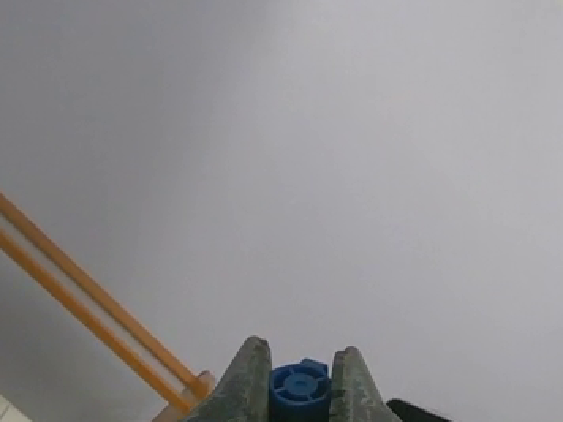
<question>Depth reading at the surface at (562, 94)? Use cm. Reply in plain English.</question>
<answer>I'd say 75.9 cm.</answer>
<question>Let me know the depth of the surface at (378, 130). Use cm. Reply in plain English.</question>
<answer>It's 75.0 cm away.</answer>
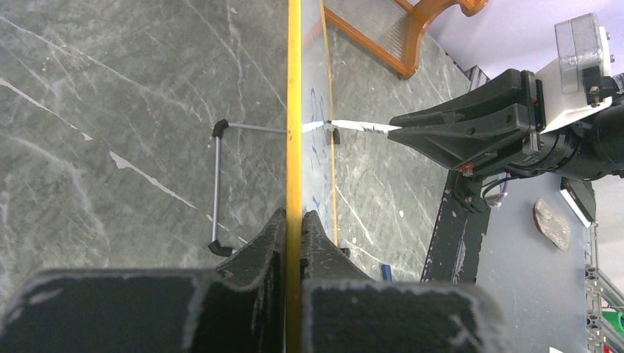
<question>Depth reading at the surface at (176, 291)? Use cm. Reply in plain English.</question>
<answer>I'd say 3.3 cm.</answer>
<question>Let me know the depth of the surface at (301, 36). Use cm. Reply in plain English.</question>
<answer>It's 15.1 cm away.</answer>
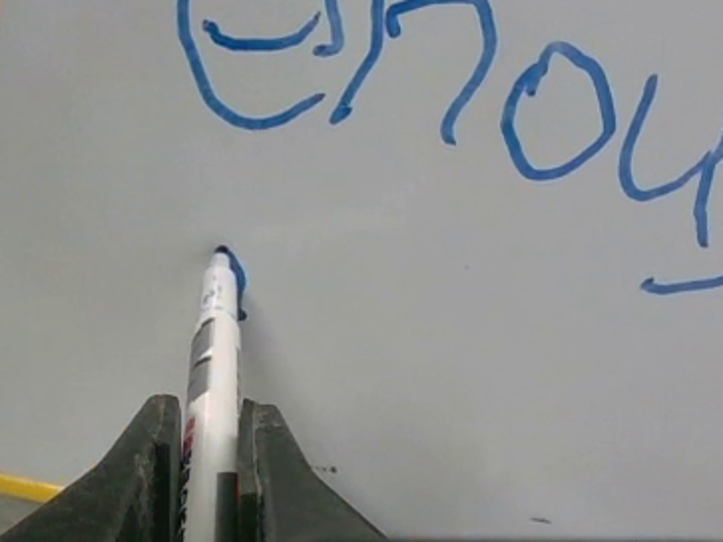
<question>Depth reading at the surface at (500, 361)? Use cm. Reply in plain English.</question>
<answer>I'd say 23.0 cm.</answer>
<question>Let me know the depth of the surface at (26, 160). Use cm. Reply in plain English.</question>
<answer>It's 19.3 cm away.</answer>
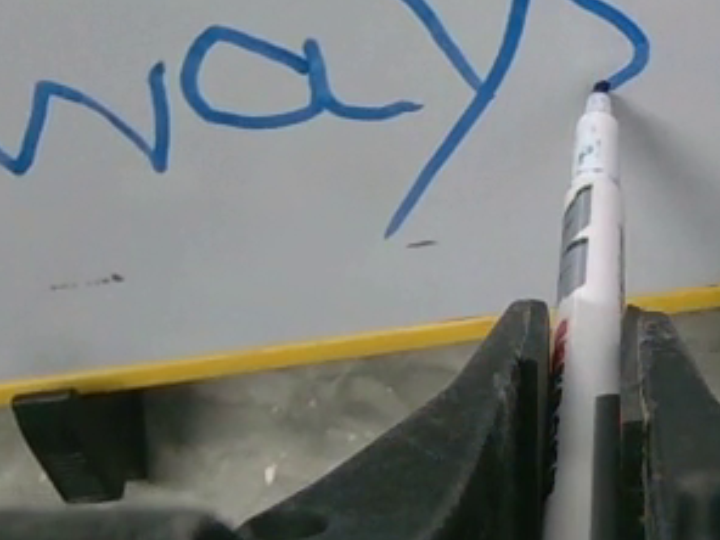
<question>Depth reading at the surface at (589, 47)? Use cm. Reply in plain English.</question>
<answer>I'd say 19.2 cm.</answer>
<question>Let me know the depth of the surface at (171, 40). Use cm. Reply in plain English.</question>
<answer>It's 20.2 cm away.</answer>
